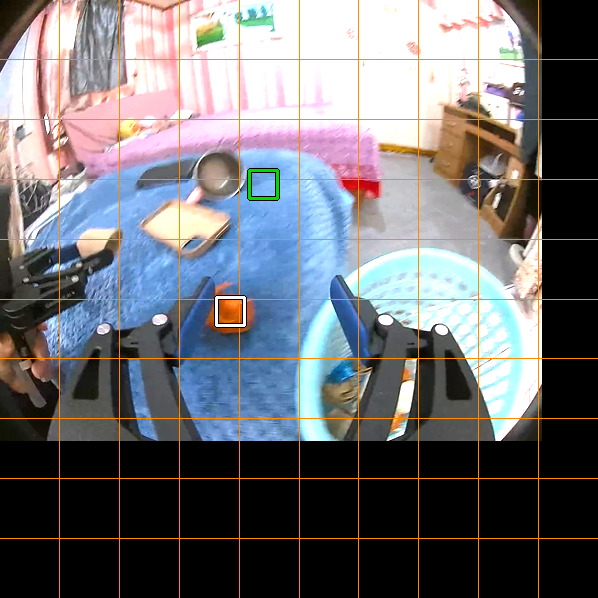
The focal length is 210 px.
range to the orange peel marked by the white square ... 13cm
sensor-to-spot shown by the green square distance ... 33cm
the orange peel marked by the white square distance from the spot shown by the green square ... 24cm
